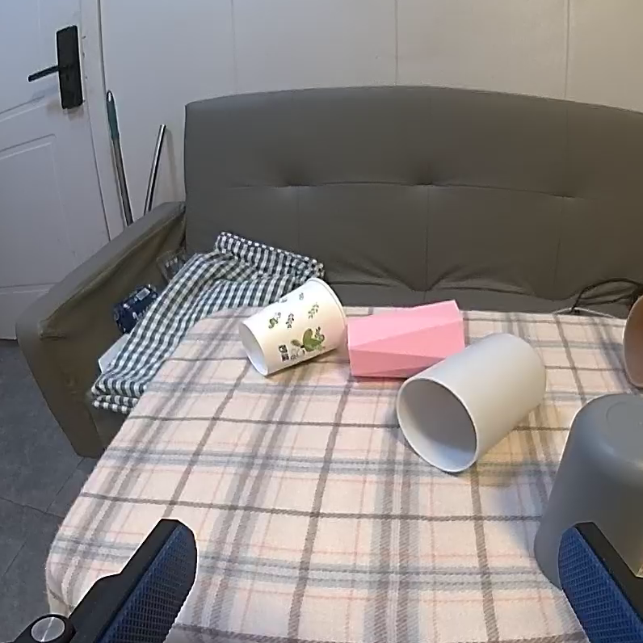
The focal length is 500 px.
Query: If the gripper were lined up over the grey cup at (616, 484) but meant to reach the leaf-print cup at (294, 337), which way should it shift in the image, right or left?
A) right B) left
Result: B
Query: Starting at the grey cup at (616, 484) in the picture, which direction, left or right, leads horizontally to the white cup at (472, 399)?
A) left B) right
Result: A
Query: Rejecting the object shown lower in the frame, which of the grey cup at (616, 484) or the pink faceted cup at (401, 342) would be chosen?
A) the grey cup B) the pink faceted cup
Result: B
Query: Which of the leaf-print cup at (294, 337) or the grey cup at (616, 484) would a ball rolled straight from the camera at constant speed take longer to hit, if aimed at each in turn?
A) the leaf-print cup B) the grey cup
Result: A
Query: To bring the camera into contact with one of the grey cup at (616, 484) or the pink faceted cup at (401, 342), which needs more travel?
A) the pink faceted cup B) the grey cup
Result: A
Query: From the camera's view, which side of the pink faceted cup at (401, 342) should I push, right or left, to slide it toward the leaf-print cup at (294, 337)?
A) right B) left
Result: A
